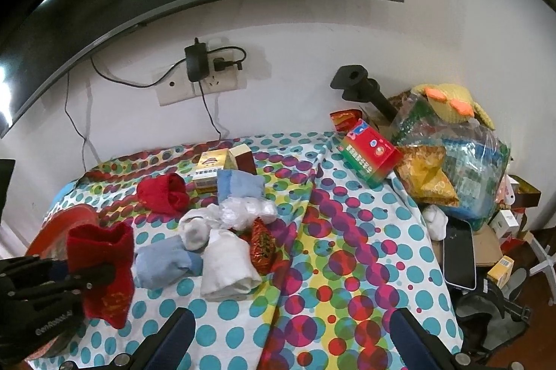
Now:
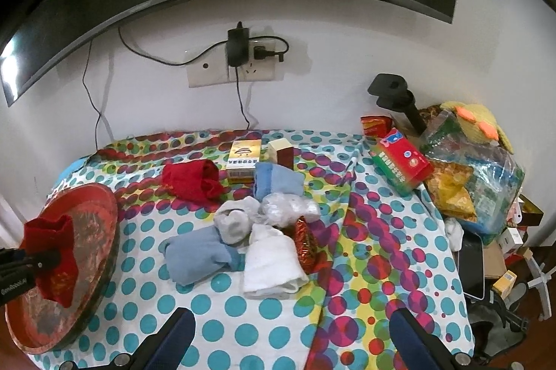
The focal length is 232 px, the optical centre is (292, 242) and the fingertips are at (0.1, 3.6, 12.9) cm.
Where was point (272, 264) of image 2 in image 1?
[221, 266]
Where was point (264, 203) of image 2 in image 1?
[220, 208]
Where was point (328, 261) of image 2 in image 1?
[284, 260]
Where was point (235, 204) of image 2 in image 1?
[197, 212]
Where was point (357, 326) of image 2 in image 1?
[315, 326]
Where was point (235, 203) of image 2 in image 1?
[197, 211]
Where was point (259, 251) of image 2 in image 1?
[211, 255]
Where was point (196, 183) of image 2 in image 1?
[164, 196]
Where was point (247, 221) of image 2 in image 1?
[205, 227]
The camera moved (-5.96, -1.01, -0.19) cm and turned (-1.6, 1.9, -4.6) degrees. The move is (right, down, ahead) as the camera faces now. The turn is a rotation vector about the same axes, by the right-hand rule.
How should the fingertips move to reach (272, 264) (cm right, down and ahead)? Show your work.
Same point in image 1: (221, 266)
Lens distortion: small
With the camera's turn undone = (221, 266) rotated by (1.6, -1.9, 4.6) degrees = (211, 254)
Shift in x = 211 - 272 = -61 px
Pixels from centre = 211 - 292 = -81 px
Depth = (focal length * move right - pixels from centre * move ahead) / shift = (232 * (-5.96) - (-81) * (-0.19)) / (-61) = (-1382.72 - 15.39) / (-61) = -1398.11 / (-61) = 22.9 cm
Right of the camera = (x - centre x) * depth / focal length = (272 - 292) * 22.9 / 232 = -2.0 cm
Down from the camera = (y - centre y) * depth / focal length = (264 - 242) * 22.9 / 232 = 2.2 cm
From the fingertips = (right, down, depth) - fingertips = (-2.0, 2.2, 22.9) - (0.1, 3.6, 12.9) = (-2.1, -1.4, 10.0) cm
Would closing now pinch that exact spot? no
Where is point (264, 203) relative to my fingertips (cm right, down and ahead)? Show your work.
Same point in image 1: (220, 208)
Lens distortion: small
With the camera's turn undone = (220, 208) rotated by (1.6, -1.9, 4.6) degrees = (214, 195)
Shift in x = 214 - 264 = -50 px
Pixels from centre = 214 - 292 = -78 px
Depth = (focal length * move right - pixels from centre * move ahead) / shift = (232 * (-5.96) - (-78) * (-0.19)) / (-50) = (-1382.72 - 14.82) / (-50) = -1397.54 / (-50) = 28.0 cm
Right of the camera = (x - centre x) * depth / focal length = (264 - 292) * 28.0 / 232 = -3.4 cm
Down from the camera = (y - centre y) * depth / focal length = (203 - 242) * 28.0 / 232 = -4.7 cm
From the fingertips = (right, down, depth) - fingertips = (-3.4, -4.7, 28.0) - (0.1, 3.6, 12.9) = (-3.5, -8.3, 15.1) cm
Would closing now pinch that exact spot? no
